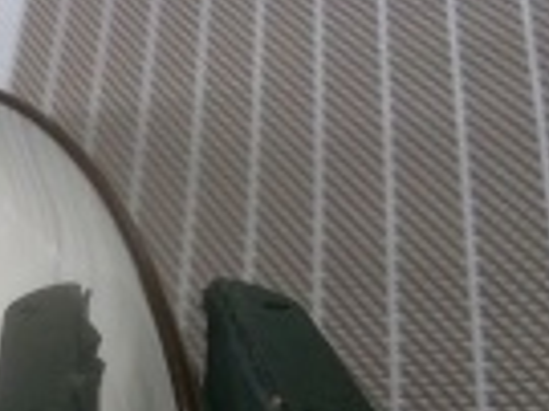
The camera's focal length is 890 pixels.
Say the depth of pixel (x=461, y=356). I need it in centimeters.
15.3cm from the camera.
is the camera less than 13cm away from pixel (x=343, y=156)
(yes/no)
no
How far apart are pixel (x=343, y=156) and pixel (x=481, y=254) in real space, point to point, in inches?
Around 1.3in.
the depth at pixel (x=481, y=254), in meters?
About 0.162m from the camera.
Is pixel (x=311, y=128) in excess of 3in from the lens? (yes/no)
yes
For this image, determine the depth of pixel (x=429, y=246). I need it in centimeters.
About 16.5cm.
